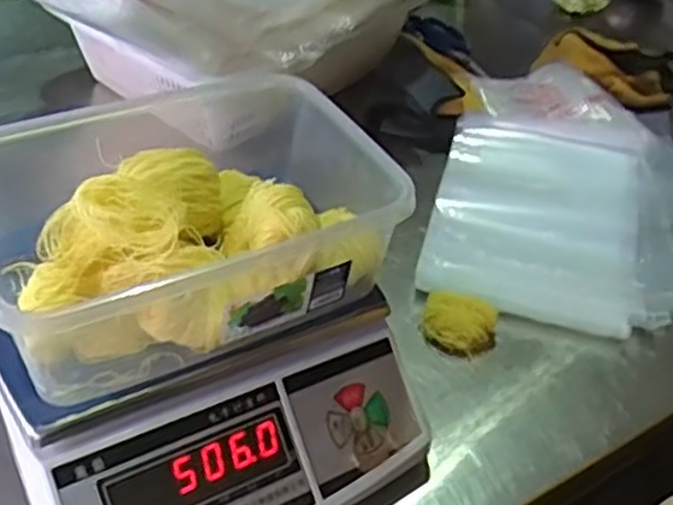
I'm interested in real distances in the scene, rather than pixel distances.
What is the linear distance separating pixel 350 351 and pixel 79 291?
0.195 metres

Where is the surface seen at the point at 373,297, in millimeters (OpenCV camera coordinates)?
(27, 34, 582)

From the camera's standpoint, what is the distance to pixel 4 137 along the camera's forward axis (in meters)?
0.522

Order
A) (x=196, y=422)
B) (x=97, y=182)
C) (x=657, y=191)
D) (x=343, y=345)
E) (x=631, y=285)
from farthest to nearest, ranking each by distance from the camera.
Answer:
1. (x=657, y=191)
2. (x=631, y=285)
3. (x=343, y=345)
4. (x=196, y=422)
5. (x=97, y=182)

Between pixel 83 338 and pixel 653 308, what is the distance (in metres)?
0.525

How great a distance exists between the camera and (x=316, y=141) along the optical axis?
1.986ft

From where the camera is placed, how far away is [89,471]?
1.580 ft

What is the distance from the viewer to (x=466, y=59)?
1.108 metres

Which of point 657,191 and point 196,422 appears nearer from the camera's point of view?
point 196,422

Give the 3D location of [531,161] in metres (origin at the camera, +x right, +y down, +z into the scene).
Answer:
(0.225, -0.105, 0.901)

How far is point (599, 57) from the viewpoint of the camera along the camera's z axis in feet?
3.484

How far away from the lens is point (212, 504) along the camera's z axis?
0.511 m

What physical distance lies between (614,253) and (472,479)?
328mm

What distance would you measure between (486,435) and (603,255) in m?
0.275

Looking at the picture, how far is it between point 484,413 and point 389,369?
0.377 ft

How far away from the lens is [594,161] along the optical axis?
0.893 metres

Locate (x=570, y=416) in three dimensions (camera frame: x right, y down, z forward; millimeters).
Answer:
(196, 138, 655)

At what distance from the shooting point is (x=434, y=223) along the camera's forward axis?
82.6cm

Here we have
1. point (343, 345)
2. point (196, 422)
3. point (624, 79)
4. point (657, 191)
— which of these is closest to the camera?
point (196, 422)

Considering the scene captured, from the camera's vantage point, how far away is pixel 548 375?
2.235 ft

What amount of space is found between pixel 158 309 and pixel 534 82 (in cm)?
69.6

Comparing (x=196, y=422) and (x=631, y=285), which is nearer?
(x=196, y=422)

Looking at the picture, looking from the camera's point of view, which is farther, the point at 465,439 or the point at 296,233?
the point at 465,439
